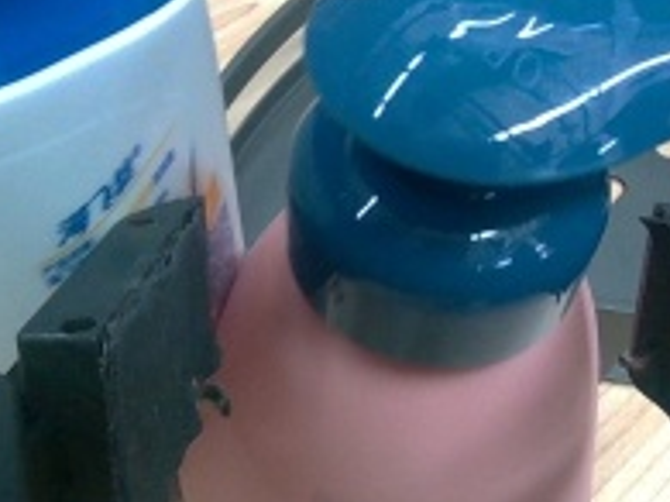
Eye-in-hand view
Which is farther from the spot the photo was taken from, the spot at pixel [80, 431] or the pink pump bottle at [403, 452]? The pink pump bottle at [403, 452]
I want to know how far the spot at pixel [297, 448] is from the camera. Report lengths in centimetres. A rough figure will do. 10 cm
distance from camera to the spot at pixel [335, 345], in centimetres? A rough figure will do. 9 cm
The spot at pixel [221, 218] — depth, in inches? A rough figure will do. 4 in
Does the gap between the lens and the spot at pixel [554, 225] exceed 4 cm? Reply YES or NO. YES
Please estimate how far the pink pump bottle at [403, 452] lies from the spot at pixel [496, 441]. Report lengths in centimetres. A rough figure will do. 1 cm
